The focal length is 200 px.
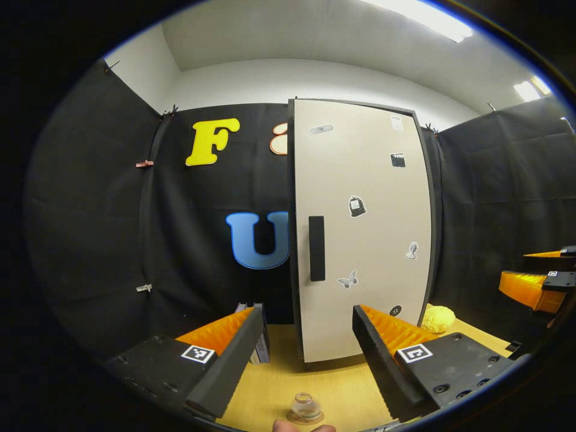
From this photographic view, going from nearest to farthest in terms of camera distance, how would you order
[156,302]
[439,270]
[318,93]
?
[156,302] < [439,270] < [318,93]

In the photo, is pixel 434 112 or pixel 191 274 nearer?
pixel 191 274

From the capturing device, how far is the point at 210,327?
10.2 cm

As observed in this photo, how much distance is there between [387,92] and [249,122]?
1.040 meters

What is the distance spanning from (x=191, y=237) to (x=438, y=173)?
59.11 inches

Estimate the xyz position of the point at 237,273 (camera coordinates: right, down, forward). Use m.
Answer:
(-0.250, 0.312, 0.869)

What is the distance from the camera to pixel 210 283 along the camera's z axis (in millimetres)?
842

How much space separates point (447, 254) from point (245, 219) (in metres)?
1.167

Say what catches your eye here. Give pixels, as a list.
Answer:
- brownish coaster [304,418]

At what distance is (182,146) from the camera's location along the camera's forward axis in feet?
2.884

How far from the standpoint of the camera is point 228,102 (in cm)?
94.1

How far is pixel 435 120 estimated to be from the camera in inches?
37.74

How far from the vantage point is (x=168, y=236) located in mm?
840

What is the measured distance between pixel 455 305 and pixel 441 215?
2.303ft

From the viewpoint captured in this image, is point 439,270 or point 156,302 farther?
point 439,270

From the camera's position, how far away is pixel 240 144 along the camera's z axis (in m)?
0.921

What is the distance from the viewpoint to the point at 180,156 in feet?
2.873

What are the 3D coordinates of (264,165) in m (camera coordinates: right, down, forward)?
(-0.122, -0.286, 0.923)
